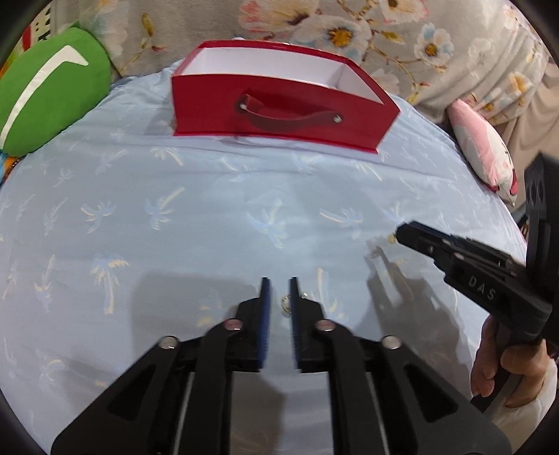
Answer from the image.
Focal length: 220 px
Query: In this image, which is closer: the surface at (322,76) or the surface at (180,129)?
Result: the surface at (180,129)
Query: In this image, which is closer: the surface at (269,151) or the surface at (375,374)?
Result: the surface at (375,374)
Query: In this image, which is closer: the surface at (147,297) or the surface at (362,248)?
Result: the surface at (147,297)
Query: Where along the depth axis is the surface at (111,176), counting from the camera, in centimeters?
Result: 19.3cm
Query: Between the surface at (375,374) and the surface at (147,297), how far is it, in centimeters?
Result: 15.3cm
